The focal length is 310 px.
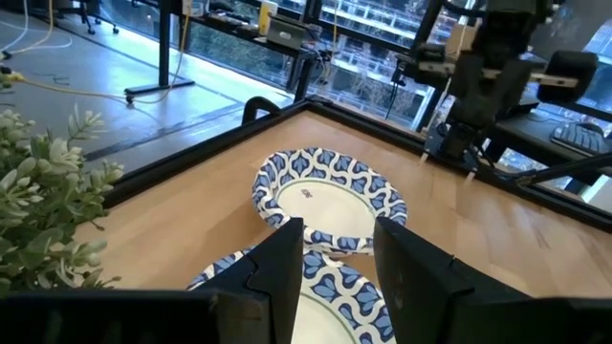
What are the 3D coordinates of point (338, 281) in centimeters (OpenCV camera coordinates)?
(3.0, 10.6, 30.6)

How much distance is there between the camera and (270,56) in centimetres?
324.1

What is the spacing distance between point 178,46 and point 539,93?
3601 mm

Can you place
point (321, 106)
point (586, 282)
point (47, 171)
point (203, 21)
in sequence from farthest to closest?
point (203, 21) > point (321, 106) > point (586, 282) > point (47, 171)

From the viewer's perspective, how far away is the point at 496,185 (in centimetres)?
67.0

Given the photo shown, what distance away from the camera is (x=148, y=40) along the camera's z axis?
3.644 metres

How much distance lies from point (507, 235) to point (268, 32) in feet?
5.991

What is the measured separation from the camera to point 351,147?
0.659 meters

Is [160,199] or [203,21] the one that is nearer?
[160,199]

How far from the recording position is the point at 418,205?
20.69 inches

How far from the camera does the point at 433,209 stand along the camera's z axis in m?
0.526

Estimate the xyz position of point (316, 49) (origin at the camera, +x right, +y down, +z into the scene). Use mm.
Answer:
(48, -842, 2066)

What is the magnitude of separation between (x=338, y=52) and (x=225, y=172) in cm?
289.3

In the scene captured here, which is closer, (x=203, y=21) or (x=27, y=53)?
(x=203, y=21)

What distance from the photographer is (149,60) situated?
11.048 feet

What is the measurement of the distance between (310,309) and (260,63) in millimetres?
3325

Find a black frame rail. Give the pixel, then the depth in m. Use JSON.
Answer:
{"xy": [191, 162], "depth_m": 0.450}

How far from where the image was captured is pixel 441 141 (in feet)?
2.337
